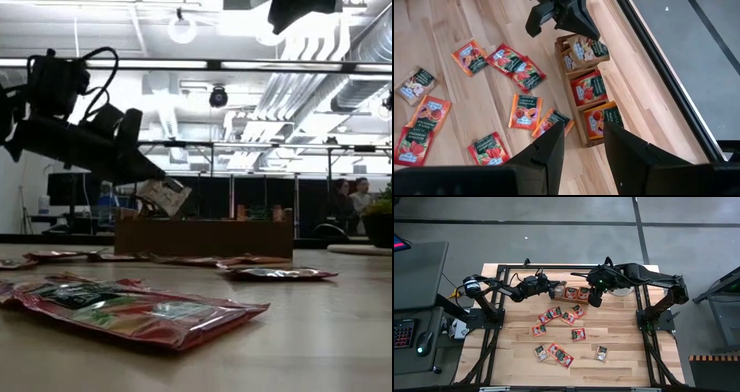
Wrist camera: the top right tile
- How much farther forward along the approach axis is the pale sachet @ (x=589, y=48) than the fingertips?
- about 27.3 centimetres
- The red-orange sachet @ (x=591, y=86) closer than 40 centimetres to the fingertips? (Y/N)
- Y
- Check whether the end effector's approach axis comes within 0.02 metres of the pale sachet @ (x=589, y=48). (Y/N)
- N
